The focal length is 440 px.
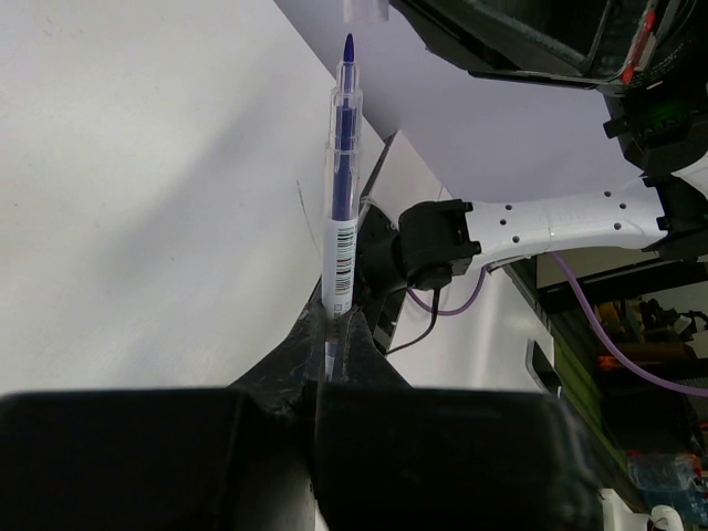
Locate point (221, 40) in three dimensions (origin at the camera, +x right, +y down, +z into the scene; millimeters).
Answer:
(-150, -261, 490)

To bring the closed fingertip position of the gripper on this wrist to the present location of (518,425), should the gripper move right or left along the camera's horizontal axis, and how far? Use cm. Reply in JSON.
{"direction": "right", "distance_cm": 1.8}

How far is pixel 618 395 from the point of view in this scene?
3773mm

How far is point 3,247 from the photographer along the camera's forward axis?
0.28 metres

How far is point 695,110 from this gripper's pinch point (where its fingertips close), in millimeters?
216

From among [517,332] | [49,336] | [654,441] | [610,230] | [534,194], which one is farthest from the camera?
[654,441]

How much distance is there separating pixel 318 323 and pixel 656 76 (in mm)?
213

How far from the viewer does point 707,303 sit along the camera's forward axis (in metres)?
3.68

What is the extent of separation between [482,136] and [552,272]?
3.12 metres

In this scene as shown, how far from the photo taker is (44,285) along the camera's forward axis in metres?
0.30

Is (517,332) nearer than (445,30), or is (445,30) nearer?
(445,30)

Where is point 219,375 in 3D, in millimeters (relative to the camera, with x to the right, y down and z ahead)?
(-115, 91, 371)

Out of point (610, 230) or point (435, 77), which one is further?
point (435, 77)

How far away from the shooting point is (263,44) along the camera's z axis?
0.54 meters

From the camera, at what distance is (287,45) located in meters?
0.58

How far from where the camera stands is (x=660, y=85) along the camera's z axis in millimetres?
225

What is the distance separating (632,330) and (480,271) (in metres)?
3.96

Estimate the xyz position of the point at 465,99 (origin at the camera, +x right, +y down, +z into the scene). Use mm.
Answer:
(168, -257, 653)

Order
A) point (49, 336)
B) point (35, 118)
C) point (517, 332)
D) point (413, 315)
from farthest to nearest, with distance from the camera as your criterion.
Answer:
point (517, 332)
point (413, 315)
point (35, 118)
point (49, 336)

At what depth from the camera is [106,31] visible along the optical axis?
1.268 ft

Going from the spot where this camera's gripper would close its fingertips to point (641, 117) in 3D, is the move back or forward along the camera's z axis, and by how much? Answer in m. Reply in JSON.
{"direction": "forward", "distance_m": 0.085}

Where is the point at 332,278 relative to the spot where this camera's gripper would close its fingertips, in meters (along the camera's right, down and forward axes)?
(0.000, -0.014, -0.026)

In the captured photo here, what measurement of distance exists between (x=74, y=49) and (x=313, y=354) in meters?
0.40

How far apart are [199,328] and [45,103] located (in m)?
0.21

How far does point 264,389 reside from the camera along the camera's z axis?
3.07 inches

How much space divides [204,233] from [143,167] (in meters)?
0.08

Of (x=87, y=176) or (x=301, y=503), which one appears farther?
(x=87, y=176)
